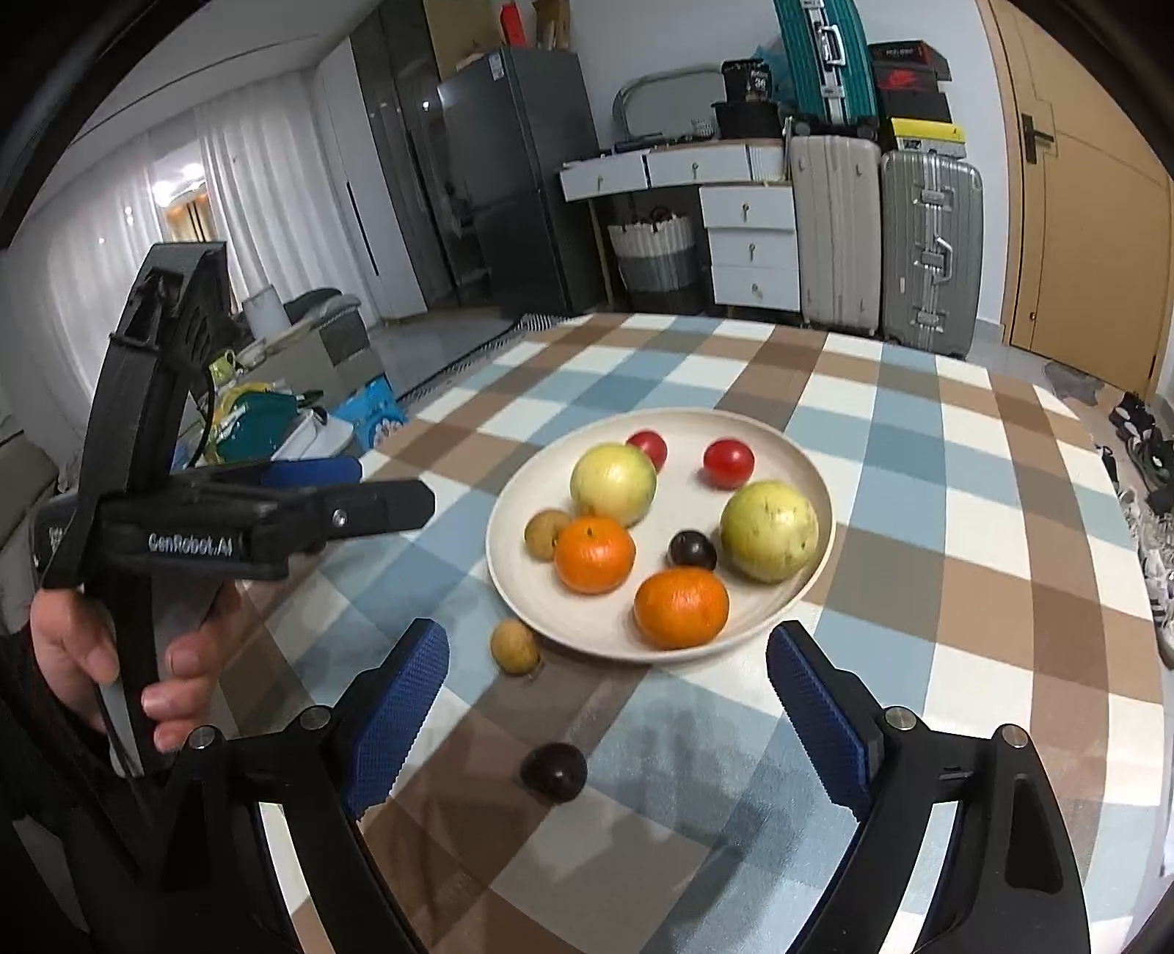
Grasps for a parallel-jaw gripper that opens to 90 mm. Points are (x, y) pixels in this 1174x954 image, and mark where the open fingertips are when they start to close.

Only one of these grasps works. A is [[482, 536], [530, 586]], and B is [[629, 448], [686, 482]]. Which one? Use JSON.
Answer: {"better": "B", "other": "slips"}

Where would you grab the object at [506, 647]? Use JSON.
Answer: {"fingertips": [[705, 599], [776, 694]]}

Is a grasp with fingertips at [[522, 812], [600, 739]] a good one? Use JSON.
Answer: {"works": true}

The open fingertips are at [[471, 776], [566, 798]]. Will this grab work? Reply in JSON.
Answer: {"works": false, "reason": "finger_hits_object"}

